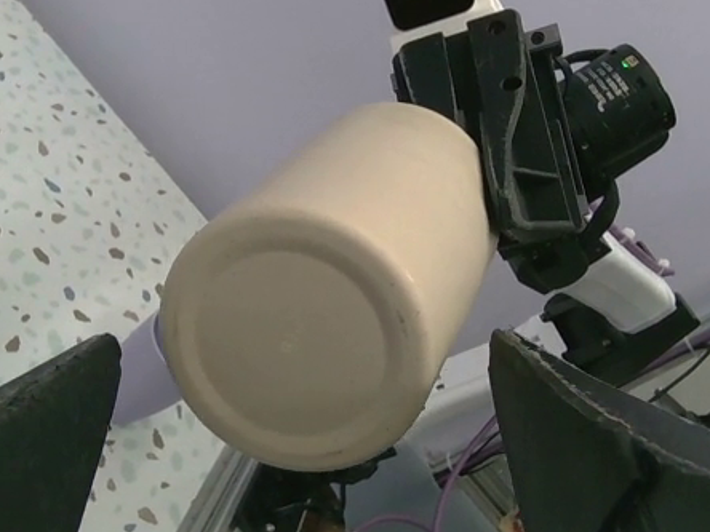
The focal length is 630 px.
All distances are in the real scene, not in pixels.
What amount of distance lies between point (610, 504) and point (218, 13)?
33.78 inches

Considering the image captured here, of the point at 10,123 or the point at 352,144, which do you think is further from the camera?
the point at 10,123

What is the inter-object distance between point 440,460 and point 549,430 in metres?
0.924

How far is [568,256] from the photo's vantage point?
393 mm

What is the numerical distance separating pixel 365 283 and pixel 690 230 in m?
0.812

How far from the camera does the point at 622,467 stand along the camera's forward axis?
3.12 inches

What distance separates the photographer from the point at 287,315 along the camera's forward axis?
12.5 centimetres

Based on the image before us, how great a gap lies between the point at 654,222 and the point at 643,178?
0.210ft

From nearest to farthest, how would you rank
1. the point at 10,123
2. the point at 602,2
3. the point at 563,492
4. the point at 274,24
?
1. the point at 563,492
2. the point at 10,123
3. the point at 602,2
4. the point at 274,24

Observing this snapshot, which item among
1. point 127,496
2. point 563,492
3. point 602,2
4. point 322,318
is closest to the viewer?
point 563,492

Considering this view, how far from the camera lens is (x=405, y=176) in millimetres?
154

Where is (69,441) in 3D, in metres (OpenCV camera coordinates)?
(-0.055, 0.034, 0.119)

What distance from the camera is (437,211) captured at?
15.2cm

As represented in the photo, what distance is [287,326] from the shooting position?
0.412ft

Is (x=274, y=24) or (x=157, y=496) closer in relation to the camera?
(x=157, y=496)

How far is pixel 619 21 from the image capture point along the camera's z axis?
2.414ft

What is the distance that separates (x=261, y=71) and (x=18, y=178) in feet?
1.160

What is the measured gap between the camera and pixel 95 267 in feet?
2.124

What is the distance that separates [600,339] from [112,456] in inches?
17.94

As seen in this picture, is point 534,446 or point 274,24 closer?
point 534,446

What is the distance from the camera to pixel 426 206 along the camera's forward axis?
0.485 ft

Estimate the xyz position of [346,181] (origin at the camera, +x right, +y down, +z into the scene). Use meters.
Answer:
(-0.002, -0.019, 0.137)

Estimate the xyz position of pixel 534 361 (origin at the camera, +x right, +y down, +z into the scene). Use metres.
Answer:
(0.033, 0.018, 0.118)
